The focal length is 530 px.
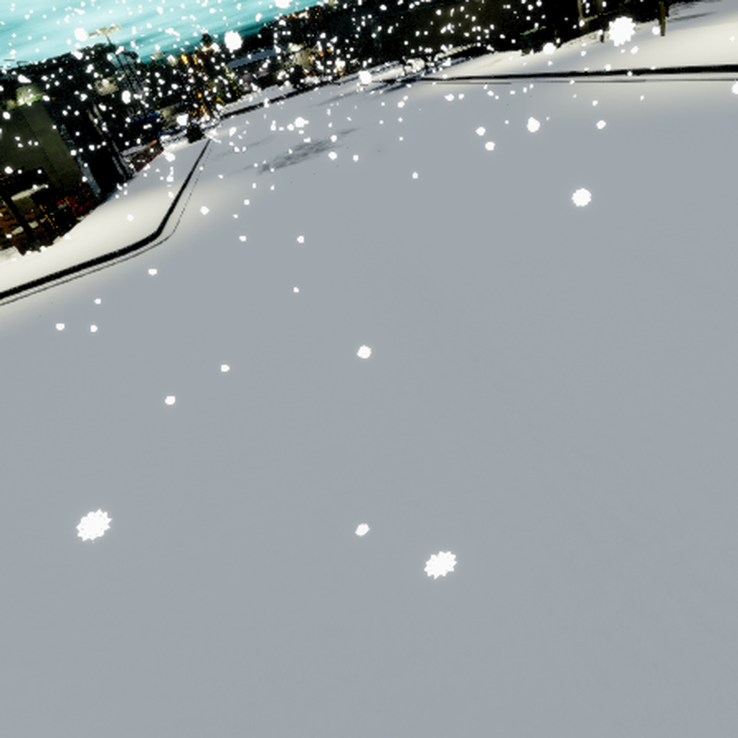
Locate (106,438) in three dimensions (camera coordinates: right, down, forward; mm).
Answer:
(-3207, 812, 6863)

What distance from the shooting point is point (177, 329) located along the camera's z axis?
9252 millimetres

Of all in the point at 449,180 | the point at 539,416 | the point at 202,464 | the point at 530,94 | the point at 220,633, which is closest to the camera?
the point at 220,633

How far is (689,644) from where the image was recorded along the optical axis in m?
2.89

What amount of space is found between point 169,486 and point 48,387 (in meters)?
4.59

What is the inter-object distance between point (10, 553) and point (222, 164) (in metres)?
25.7

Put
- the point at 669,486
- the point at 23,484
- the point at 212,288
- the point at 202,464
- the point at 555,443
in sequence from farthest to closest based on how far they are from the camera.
the point at 212,288 → the point at 23,484 → the point at 202,464 → the point at 555,443 → the point at 669,486

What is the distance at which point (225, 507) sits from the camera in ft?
16.6

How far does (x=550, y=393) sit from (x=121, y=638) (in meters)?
3.93

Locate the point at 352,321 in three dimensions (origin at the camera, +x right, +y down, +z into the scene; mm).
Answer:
(-217, -694, 7371)

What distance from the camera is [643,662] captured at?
9.52ft

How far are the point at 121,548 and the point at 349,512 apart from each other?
217cm

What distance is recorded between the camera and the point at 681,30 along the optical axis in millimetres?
18486

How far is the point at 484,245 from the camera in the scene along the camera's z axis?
8098mm

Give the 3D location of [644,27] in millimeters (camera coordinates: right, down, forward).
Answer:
(13547, -16799, 23526)

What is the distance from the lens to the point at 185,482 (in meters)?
5.58

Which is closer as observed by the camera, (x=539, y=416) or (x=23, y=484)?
(x=539, y=416)

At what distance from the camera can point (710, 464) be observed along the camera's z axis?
3670 millimetres

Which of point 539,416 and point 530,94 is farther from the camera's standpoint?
point 530,94

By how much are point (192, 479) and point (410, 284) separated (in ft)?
13.1

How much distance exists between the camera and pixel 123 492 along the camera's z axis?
19.0ft

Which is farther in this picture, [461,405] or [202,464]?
[202,464]

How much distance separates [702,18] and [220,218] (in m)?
21.9
